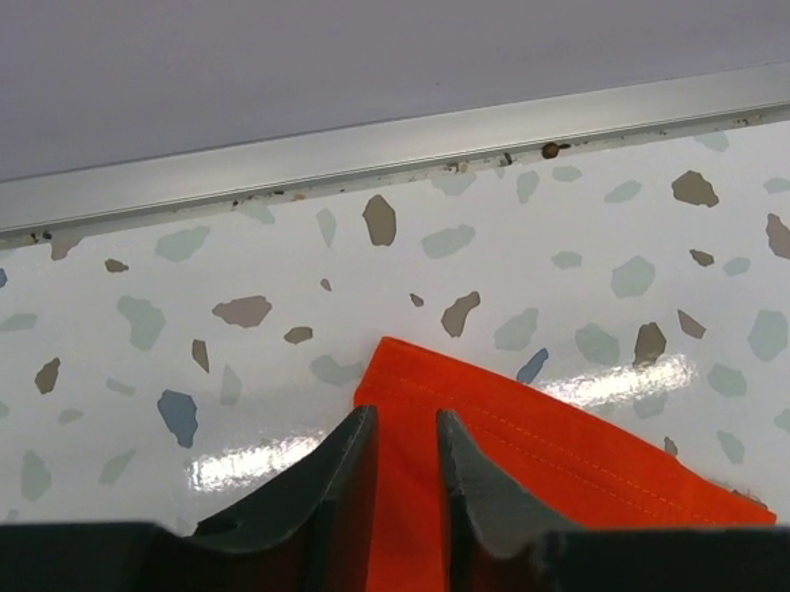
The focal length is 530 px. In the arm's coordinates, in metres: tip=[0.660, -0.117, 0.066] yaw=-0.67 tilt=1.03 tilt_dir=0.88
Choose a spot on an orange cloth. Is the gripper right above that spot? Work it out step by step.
Orange cloth: pixel (591, 469)
Spot straight below the gripper: (406, 421)
Gap right in the picture ≈ 0.066 m
Gap up in the picture ≈ -0.018 m
Picture right, in the arm's axes = (cos(yaw), sin(yaw)) = (cos(-0.67), sin(-0.67)) = (0.784, -0.621)
Picture up, in the arm's axes = (-sin(yaw), cos(yaw)) = (0.621, 0.784)
Move = gap right × picture right + gap up × picture up = 0.066 × (0.784, -0.621) + (-0.018) × (0.621, 0.784) = (0.041, -0.055) m
New position = tip + move = (0.660, -0.117) + (0.041, -0.055) = (0.701, -0.172) m
Length of the move = √(0.041² + (-0.055)²) = 0.069 m
Lined up (within 0.02 m)? 0.069 ≥ 0.02, so no
